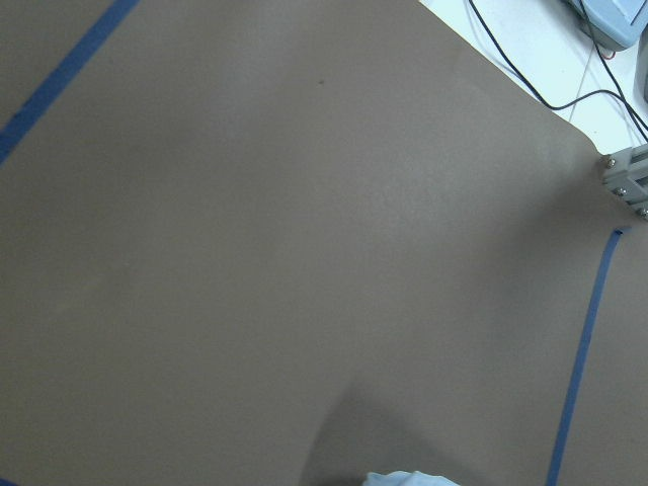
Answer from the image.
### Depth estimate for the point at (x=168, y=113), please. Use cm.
Looks like 27.3 cm.

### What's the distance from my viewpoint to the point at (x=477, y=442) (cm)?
31.0 cm, roughly.

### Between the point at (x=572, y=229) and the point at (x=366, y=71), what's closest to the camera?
The point at (x=366, y=71) is closer.

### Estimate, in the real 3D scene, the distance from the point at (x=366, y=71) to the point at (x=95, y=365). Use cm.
It's about 25.3 cm.

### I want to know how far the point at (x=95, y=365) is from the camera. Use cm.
It's roughly 23.5 cm from the lens.

